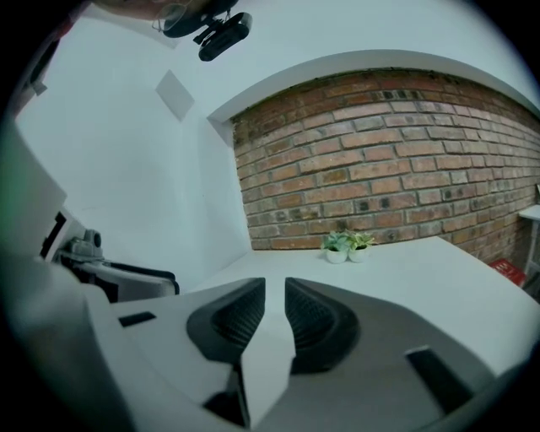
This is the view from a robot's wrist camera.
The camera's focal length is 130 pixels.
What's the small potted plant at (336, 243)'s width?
About 7.4 centimeters.
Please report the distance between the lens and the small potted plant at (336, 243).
About 33.9 centimeters.
